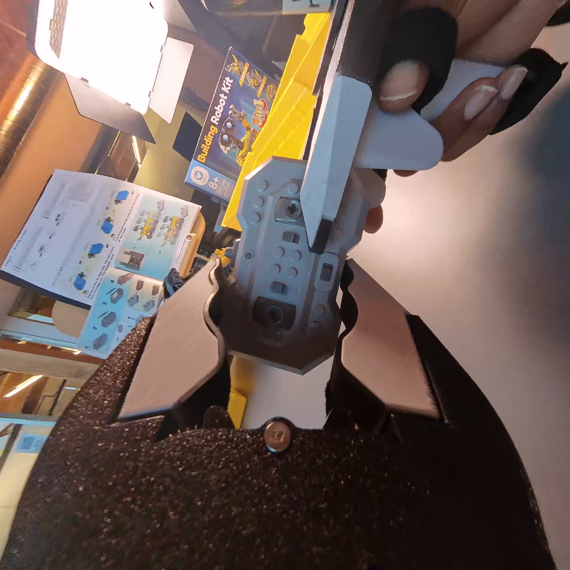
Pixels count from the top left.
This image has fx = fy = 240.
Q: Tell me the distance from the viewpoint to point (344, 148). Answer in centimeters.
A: 9.4 cm
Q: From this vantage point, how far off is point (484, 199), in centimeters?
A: 16.2 cm
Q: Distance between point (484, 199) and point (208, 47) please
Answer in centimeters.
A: 72.8 cm
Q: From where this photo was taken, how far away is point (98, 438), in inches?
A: 2.2 in
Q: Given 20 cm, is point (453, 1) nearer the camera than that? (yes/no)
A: Yes
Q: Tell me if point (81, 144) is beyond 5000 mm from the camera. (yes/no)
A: No
